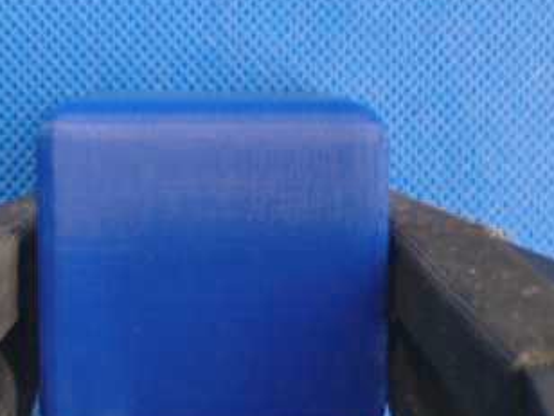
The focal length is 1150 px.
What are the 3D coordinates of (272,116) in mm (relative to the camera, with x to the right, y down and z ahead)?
(0, -10, 127)

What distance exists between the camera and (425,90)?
0.14m

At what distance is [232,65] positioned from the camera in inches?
5.53

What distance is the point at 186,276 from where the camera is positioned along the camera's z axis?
12.7cm

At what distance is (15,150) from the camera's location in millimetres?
140

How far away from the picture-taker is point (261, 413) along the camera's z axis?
0.426 feet

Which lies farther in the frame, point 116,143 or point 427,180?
point 427,180

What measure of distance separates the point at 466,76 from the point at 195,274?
0.142 ft

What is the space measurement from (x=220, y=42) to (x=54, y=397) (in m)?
0.05

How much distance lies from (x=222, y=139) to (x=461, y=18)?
0.04 m

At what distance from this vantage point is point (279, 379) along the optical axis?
0.426 ft

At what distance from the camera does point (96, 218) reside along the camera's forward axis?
125 mm

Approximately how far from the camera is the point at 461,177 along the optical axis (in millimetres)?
146

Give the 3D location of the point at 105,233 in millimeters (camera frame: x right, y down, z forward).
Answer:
(-19, 3, 126)

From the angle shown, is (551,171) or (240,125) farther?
(551,171)

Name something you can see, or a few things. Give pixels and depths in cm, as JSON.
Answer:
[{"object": "blue block", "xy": [211, 271], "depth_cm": 12.8}]

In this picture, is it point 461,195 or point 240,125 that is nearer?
point 240,125
